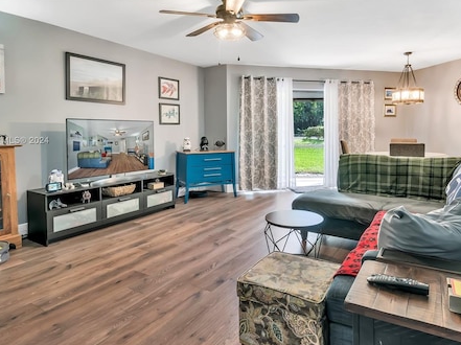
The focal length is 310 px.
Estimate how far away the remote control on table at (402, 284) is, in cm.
106.0
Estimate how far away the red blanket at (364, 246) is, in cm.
177.1
